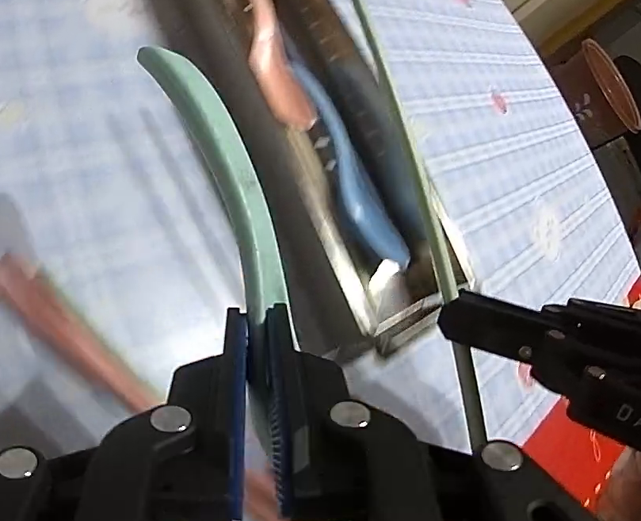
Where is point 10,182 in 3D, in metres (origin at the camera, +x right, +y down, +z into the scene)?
(-0.139, -0.032, 0.186)

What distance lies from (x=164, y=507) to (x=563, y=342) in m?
0.149

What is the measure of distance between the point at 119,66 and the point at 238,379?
0.700 ft

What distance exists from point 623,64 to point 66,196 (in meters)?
1.460

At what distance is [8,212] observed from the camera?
0.598 ft

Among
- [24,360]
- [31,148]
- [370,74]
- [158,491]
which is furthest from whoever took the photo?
[370,74]

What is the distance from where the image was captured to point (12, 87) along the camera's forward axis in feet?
0.643

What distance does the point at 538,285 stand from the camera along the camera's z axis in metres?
0.398

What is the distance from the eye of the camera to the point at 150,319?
0.209m

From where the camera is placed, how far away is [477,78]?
456mm

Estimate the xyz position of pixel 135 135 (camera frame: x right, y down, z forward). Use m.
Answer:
(-0.094, -0.063, 0.230)

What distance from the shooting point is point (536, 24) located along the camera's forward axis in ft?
5.550

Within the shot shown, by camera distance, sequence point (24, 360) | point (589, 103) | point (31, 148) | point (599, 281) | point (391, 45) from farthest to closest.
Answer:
point (589, 103), point (599, 281), point (391, 45), point (31, 148), point (24, 360)

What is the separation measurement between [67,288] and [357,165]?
0.182m

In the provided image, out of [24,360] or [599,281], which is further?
[599,281]

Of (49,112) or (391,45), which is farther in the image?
(391,45)

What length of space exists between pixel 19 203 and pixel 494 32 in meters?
0.554

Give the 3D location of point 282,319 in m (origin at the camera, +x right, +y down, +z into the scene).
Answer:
(-0.009, 0.014, 0.115)

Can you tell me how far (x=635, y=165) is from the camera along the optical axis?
2.978 m

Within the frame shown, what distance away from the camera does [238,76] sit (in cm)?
24.7

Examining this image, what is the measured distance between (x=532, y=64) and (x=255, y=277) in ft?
1.959

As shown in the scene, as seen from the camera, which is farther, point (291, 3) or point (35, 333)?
point (291, 3)

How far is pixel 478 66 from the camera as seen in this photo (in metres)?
0.468
